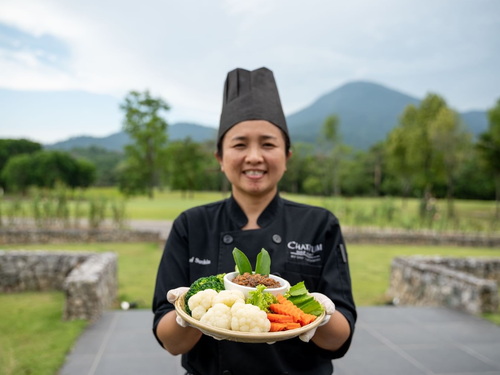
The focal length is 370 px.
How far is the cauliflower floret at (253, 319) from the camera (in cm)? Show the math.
Opposite edges: (230, 322), (270, 322)
Actual span: about 9.6 cm
Span in pixels = 270 - 230 = 40 px
Depth = focal length * actual span / span in pixels = 370 * 9.6 / 40 = 88.8 cm
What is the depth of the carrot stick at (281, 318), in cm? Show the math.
Opposite edges: (267, 317), (293, 319)
Actual span: about 6.7 cm
Span in pixels = sqrt((293 - 267)^2 + (319 - 317)^2) = 26 px
Depth = focal length * actual span / span in pixels = 370 * 6.7 / 26 = 95.3 cm
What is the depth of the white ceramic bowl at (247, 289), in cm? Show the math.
Opposite edges: (223, 283), (289, 288)
Actual span: about 19.0 cm
Span in pixels = sqrt((289 - 223)^2 + (288 - 283)^2) = 66 px
Depth = focal length * actual span / span in pixels = 370 * 19.0 / 66 = 106.5 cm
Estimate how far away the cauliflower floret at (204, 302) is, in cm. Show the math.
Opposite edges: (215, 290), (191, 316)
Actual span: about 9.4 cm
Span in pixels = sqrt((215 - 191)^2 + (316 - 290)^2) = 35 px
Depth = focal length * actual span / span in pixels = 370 * 9.4 / 35 = 99.4 cm
